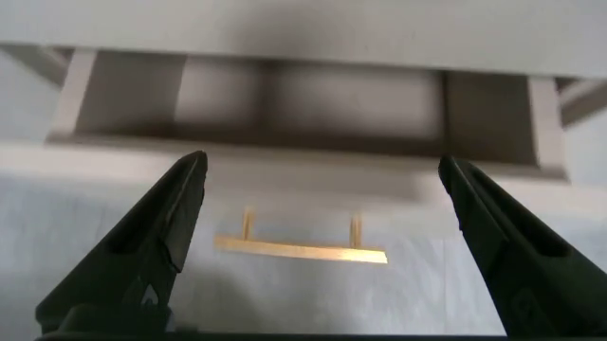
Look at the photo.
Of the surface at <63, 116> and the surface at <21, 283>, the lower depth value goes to the surface at <63, 116>.
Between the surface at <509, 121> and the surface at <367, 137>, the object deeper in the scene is the surface at <367, 137>.
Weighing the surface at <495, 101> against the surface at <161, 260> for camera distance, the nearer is the surface at <161, 260>.
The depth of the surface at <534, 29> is 6.4 inches.
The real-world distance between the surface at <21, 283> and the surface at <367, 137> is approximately 33.4 inches.
